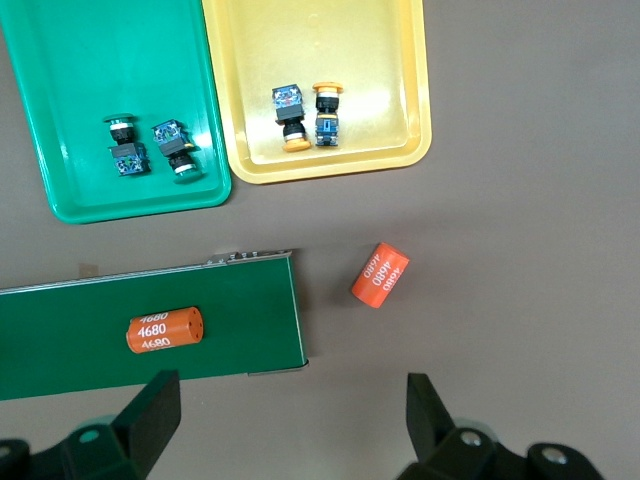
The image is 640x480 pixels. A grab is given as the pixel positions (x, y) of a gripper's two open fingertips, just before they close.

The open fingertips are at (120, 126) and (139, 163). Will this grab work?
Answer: No

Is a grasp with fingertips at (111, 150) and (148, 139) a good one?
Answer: Yes

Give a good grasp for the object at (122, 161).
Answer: [[125, 111], [133, 178]]

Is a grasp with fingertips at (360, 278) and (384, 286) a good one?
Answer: No

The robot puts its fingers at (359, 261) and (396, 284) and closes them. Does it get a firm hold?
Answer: Yes

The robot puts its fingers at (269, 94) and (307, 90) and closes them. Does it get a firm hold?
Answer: Yes

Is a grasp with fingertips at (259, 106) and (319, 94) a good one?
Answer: No

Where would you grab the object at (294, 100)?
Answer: [[266, 117], [313, 106]]

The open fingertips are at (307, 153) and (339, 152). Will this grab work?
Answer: No

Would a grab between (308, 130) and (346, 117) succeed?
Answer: Yes

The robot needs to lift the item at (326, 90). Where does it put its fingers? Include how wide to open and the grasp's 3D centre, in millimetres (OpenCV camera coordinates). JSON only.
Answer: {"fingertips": [[309, 116], [345, 115]], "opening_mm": 48, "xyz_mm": [6, -165, 509]}

